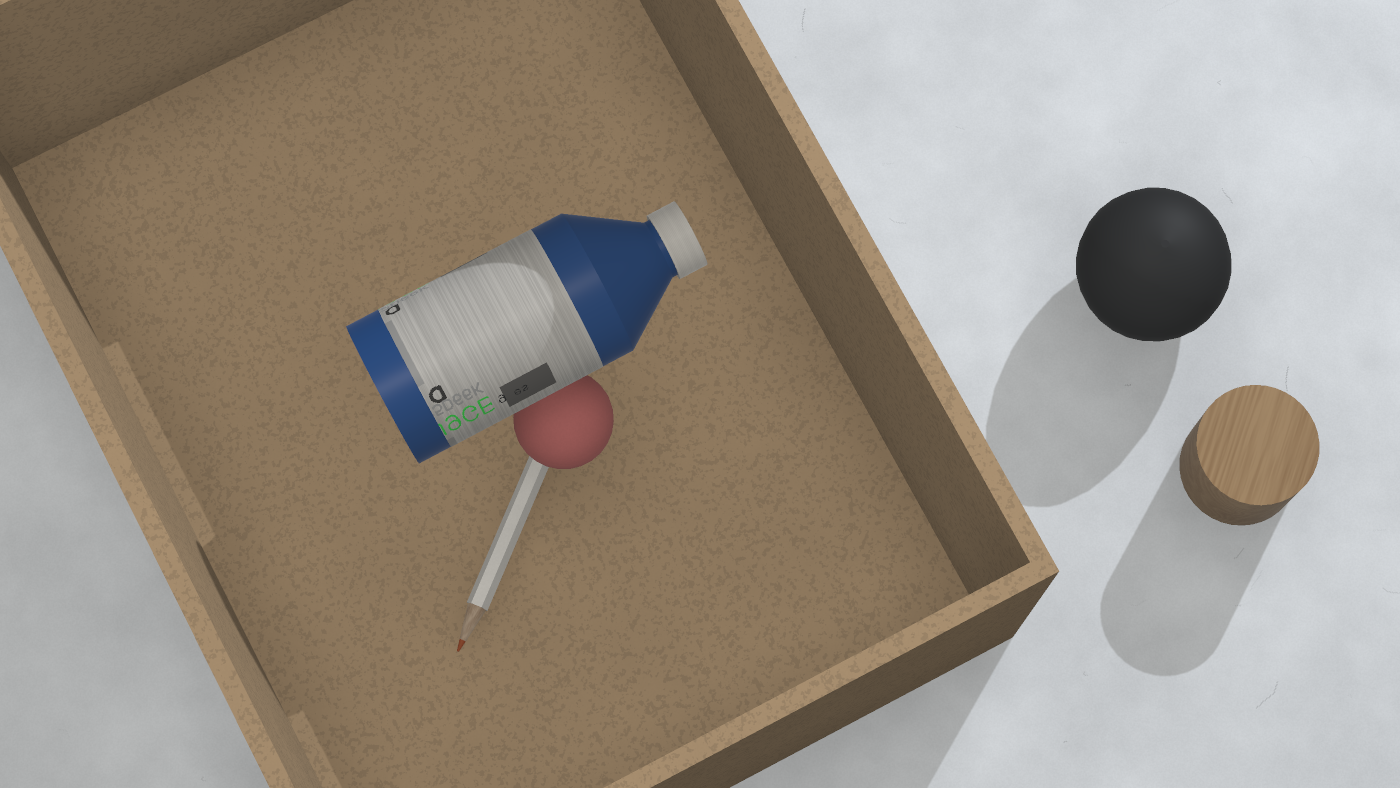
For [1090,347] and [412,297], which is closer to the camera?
[412,297]

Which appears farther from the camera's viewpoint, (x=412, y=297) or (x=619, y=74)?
(x=619, y=74)

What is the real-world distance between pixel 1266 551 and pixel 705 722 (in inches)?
10.05

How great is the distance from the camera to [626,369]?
136.1 cm

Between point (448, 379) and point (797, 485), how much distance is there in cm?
17.6

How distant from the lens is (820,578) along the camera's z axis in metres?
1.341

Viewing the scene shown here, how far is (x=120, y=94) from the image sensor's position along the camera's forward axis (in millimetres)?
1365

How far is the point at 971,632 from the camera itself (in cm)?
122.3

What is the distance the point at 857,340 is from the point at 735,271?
0.319ft

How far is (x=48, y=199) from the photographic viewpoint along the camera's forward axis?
1.377m

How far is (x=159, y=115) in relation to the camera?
1386 millimetres

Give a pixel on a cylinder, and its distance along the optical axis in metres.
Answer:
(1249,455), 1.310 metres

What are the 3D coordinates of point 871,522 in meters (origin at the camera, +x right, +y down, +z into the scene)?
(0.074, 0.056, 1.347)

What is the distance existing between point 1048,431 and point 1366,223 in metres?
0.173

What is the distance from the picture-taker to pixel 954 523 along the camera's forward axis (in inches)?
50.71

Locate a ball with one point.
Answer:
(1153, 264)

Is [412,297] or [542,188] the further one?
[542,188]

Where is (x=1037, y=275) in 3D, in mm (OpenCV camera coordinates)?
(150, -53, 1375)

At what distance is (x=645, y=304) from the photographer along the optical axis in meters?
1.282
